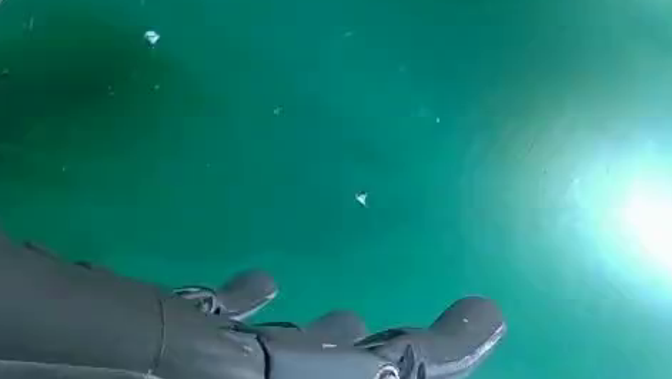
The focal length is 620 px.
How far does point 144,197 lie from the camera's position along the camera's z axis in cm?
18.0

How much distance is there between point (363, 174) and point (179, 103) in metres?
0.075

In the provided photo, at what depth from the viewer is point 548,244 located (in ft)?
1.000

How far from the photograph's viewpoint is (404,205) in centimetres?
24.1

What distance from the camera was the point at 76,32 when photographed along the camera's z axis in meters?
0.160

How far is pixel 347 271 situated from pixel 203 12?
4.20 inches

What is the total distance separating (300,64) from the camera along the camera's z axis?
0.659ft

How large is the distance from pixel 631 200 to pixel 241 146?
0.815ft

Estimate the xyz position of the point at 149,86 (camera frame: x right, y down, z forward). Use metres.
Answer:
(-0.052, -0.029, 0.174)

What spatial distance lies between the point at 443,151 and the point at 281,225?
3.04 inches

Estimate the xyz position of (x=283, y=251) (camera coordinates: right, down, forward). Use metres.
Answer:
(-0.018, 0.021, 0.213)

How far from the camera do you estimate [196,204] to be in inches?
7.49

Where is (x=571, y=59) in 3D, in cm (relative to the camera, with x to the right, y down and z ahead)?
(11.1, -6.1, 28.4)

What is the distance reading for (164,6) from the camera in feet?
0.561

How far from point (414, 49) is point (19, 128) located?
0.135m

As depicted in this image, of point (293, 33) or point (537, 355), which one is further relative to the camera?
point (537, 355)

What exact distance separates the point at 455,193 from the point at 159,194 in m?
0.127

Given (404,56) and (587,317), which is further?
(587,317)

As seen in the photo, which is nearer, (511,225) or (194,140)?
(194,140)

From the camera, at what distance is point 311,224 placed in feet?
0.712

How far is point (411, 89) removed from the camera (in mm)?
230
